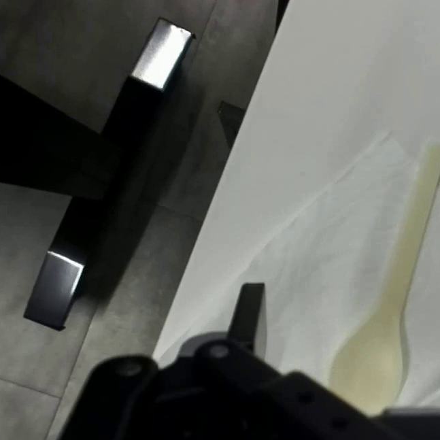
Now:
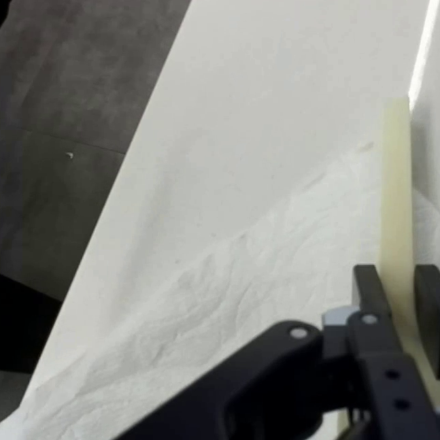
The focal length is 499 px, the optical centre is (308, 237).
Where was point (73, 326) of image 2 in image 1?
[220, 212]
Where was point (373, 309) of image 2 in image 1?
on the gripper
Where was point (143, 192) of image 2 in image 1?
[272, 109]
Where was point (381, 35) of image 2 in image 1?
out of view
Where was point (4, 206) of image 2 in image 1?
[6, 9]
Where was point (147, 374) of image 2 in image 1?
[274, 253]
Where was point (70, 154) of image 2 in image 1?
out of view
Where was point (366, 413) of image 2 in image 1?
on the gripper
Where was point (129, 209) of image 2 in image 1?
[261, 123]
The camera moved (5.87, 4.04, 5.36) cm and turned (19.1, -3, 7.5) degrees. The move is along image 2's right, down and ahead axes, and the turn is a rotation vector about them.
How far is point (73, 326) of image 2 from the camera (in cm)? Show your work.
Same point in image 1: (220, 212)
Lens distortion: small
Without the rotation = (220, 212) rotated by (-19.1, 3, -7.5) degrees = (252, 392)
Disparity in x = 252 − 73 = 179 px
Pixels from centre = 252 − 308 = -56 px
Depth = (focal length × move right − pixels from centre × move ahead) / disparity = (499 × 5.87 − (-56) × 5.36) / 179 = (2929.13 − (-300.16)) / 179 = 3229.29 / 179 = 18.0 cm
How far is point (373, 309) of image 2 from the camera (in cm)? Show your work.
Same point in image 1: it moves with the camera, so can't triangulate
Depth ≈ 13.5 cm
